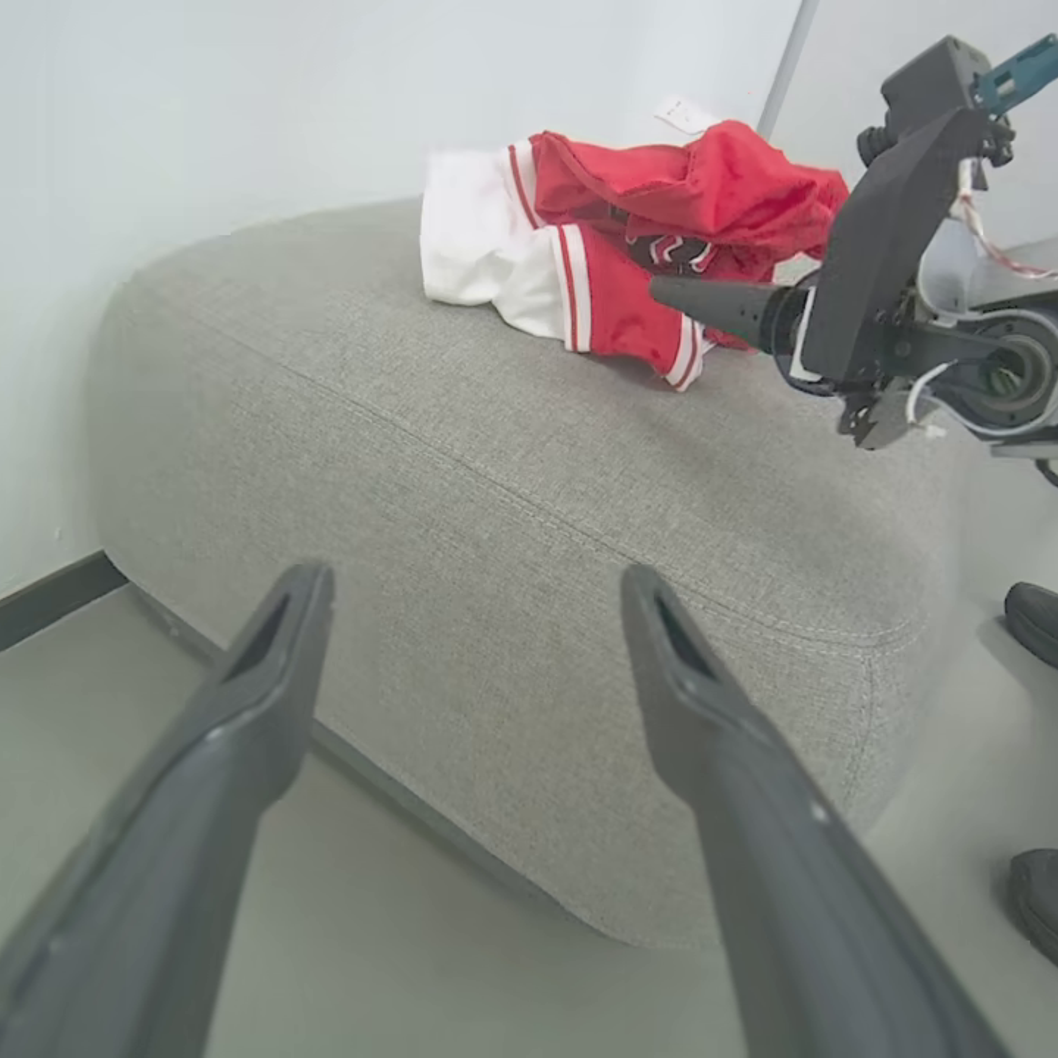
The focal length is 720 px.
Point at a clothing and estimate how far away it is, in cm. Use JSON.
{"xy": [560, 218], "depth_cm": 41.5}
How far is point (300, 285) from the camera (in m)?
0.440
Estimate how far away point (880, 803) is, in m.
0.346
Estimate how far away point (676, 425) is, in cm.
38.5
